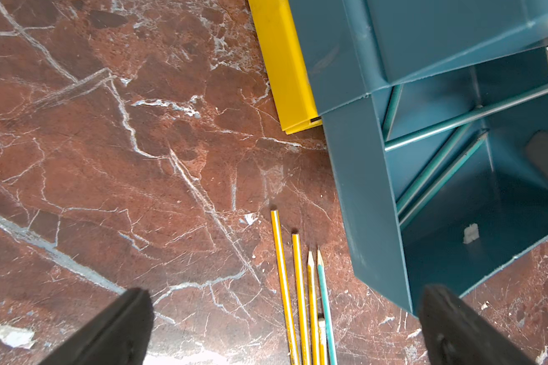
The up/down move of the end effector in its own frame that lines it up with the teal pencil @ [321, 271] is 5.8 inches down.
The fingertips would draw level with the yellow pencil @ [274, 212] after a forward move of 6.0 inches.
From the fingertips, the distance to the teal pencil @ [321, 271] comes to 8.0 inches.
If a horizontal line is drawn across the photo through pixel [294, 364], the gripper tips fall above it.
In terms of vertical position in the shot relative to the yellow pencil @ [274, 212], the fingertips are further down.
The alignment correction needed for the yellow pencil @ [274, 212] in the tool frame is 0.4 inches left and 3.6 inches down.
